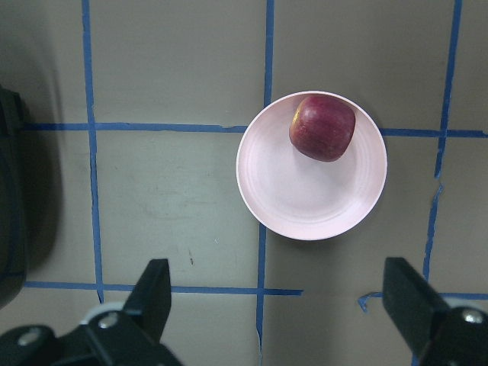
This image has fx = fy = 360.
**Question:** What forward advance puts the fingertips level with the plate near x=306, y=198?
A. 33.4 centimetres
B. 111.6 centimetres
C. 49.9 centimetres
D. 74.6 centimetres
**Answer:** A

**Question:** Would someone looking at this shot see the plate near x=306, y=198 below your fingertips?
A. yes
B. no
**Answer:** B

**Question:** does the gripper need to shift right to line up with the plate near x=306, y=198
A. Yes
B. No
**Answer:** A

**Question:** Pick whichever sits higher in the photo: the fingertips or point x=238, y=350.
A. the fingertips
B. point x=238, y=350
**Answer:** A

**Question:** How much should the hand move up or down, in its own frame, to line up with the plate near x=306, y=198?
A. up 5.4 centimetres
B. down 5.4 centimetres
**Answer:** B

